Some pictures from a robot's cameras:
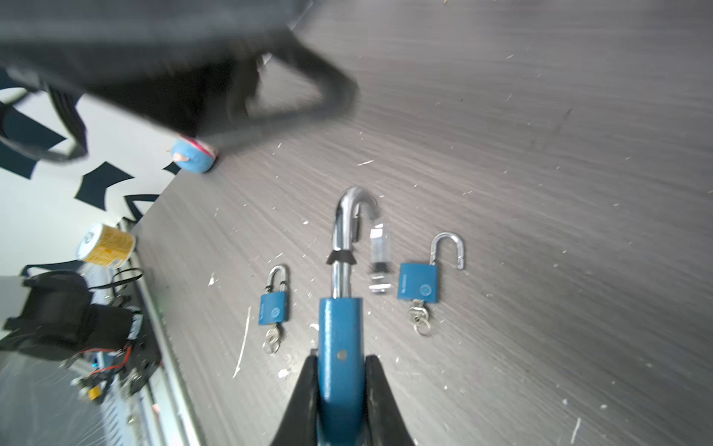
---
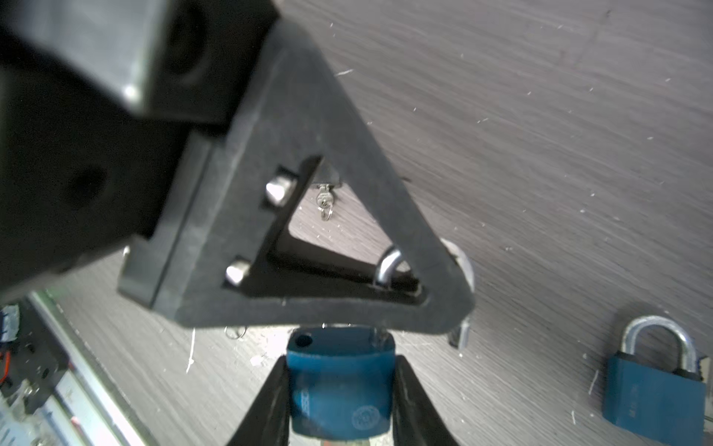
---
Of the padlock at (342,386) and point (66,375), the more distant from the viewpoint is point (66,375).
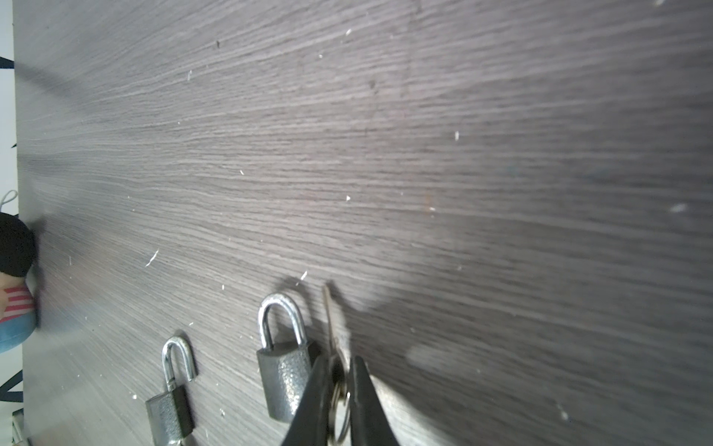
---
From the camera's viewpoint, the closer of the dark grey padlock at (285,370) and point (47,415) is the dark grey padlock at (285,370).
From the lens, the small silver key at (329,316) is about 10.9 centimeters away.
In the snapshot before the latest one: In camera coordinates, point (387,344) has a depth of 8.8 centimeters.
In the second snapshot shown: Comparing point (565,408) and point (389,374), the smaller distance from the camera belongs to point (389,374).
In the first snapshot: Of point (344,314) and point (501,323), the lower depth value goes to point (344,314).
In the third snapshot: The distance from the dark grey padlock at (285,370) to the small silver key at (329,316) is 2.8 centimeters.
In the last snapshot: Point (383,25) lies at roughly 9.4 centimeters from the camera.
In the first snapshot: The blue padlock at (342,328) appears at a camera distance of 7.4 centimeters.
